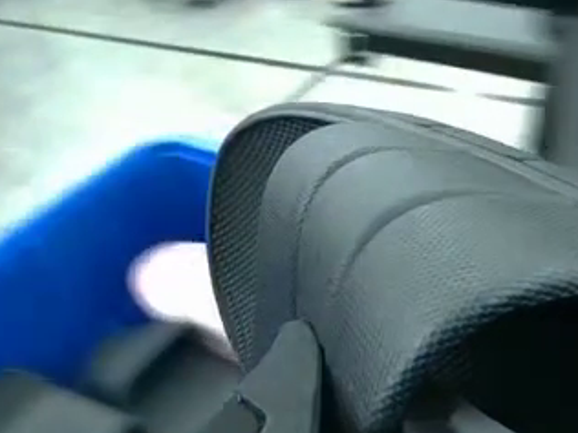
<question>Pixel (229, 73) closer than pixel (171, 399)?</question>
<answer>no</answer>
<question>At what distance from the camera does pixel (167, 110) appear? No need to be exact.</question>
<answer>The camera is 3.1m from pixel (167, 110).</answer>
<question>What distance is pixel (322, 53) from the camera at? No need to be exact.</question>
<answer>Depth: 3.5m.</answer>
<question>How far from the camera would you say pixel (48, 326) is? No need to be exact.</question>
<answer>That's 0.5m.</answer>
